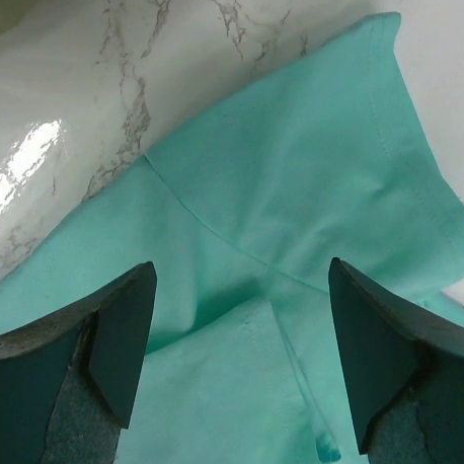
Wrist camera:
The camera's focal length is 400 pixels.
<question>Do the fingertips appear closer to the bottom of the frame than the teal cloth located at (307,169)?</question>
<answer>Yes.</answer>
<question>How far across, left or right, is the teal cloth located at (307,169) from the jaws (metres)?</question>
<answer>Just about 0.035 metres to the right.</answer>
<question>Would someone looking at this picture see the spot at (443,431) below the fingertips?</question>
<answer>Yes.</answer>
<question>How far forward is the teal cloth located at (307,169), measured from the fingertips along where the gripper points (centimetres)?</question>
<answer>7.6 centimetres.</answer>
